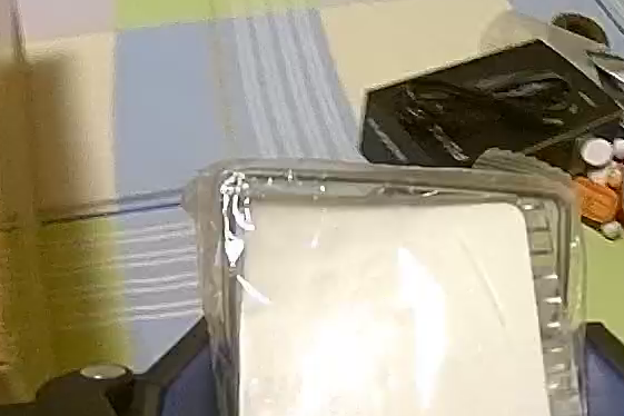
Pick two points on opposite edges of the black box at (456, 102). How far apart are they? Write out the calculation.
True span ≈ 14.4 cm
Edge pixels: (366, 99), (618, 109)
Apparent span = √((618 - 366)² + (109 - 99)²) = 252 px
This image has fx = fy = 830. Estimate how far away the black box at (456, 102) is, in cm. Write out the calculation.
Distance = focal length × true span / apparent span = 830 × 14.4 / 252 = 47.4 cm
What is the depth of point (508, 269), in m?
0.152
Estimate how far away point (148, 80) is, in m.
0.516
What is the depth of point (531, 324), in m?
0.147
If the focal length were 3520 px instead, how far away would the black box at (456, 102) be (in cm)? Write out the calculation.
Distance = focal length × true span / apparent span = 3520 × 14.4 / 252 = 201.1 cm
